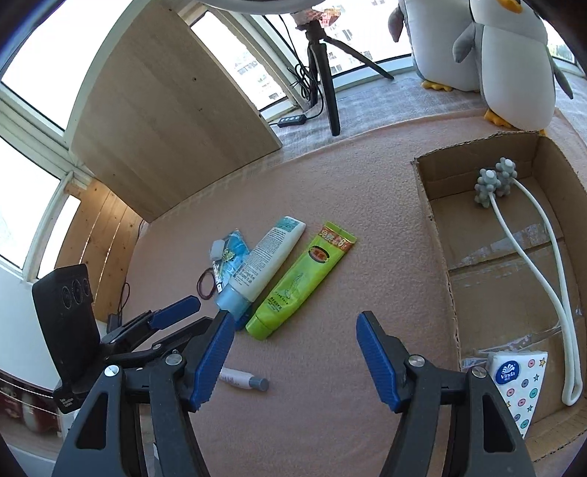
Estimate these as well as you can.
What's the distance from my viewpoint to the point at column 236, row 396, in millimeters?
230 mm
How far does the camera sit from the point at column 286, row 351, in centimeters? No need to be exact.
23 cm
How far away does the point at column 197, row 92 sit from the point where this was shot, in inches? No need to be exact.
13 in
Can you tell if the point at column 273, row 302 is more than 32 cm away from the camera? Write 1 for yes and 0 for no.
0
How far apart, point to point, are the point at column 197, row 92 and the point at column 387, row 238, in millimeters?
387 mm
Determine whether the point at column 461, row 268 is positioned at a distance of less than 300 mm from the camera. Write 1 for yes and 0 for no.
1
